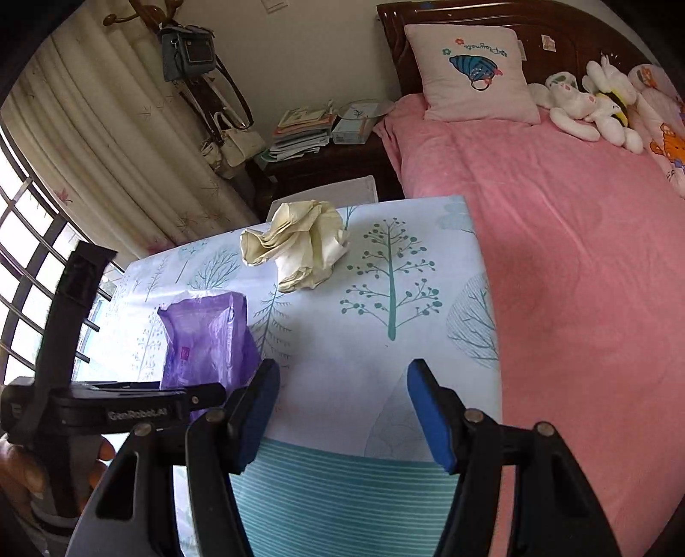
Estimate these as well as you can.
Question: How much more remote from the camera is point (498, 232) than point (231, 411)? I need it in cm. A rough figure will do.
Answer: 27 centimetres

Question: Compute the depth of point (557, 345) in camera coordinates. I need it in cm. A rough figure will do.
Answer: 24 centimetres

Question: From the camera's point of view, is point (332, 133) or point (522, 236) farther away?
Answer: Point (332, 133)

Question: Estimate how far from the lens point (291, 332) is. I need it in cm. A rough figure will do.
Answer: 22 centimetres

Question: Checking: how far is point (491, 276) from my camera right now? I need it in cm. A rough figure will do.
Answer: 32 centimetres

